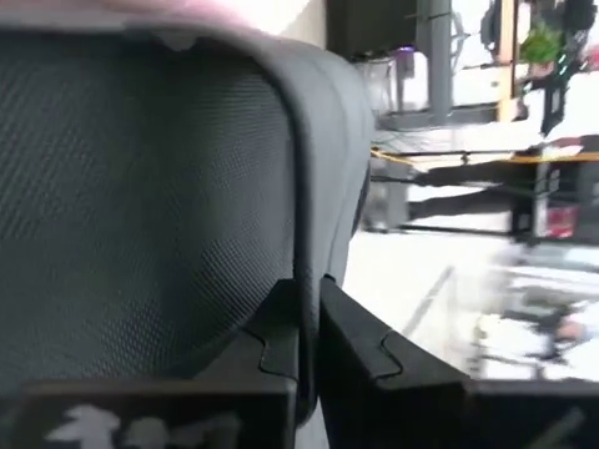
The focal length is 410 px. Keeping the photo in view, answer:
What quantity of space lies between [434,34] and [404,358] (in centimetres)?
232.2

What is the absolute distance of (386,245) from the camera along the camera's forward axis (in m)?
3.118

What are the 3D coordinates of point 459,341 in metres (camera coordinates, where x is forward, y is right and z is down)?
(4.693, 1.790, 1.316)

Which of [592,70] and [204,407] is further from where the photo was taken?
[592,70]

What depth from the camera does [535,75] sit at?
7.391 ft

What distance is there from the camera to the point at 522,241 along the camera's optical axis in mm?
2341

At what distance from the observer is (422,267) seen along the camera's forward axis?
3959 millimetres

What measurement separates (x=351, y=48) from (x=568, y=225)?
1443 millimetres

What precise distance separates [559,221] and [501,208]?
0.544m

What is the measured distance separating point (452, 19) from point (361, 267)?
153.2cm

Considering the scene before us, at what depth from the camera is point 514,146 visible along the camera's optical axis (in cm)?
248.1

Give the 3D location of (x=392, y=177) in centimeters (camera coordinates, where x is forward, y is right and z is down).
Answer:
(292.1, 64.7, -32.9)

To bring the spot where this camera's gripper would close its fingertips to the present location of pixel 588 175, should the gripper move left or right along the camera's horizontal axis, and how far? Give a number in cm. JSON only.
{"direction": "right", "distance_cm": 142.3}

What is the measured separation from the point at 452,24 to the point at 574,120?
870mm

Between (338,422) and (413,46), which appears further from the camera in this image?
(413,46)

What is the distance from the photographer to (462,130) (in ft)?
8.155

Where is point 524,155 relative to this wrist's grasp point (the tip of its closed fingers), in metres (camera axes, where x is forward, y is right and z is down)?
(2.191, 1.215, -0.395)

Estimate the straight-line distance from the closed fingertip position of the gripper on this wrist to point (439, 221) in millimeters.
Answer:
3165

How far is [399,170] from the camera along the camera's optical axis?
2.896 metres

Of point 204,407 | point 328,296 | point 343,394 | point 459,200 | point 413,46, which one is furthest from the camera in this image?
point 459,200

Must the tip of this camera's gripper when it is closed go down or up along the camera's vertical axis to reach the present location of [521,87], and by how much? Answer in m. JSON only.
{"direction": "up", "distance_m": 0.693}

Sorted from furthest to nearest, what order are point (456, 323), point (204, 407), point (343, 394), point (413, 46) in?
point (456, 323), point (413, 46), point (343, 394), point (204, 407)

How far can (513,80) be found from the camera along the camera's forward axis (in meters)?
2.059

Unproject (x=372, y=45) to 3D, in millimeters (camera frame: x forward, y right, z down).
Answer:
(2051, 358, -892)

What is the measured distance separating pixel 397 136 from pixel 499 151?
0.593m

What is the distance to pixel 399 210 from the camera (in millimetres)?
3004

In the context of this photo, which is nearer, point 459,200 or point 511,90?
point 511,90
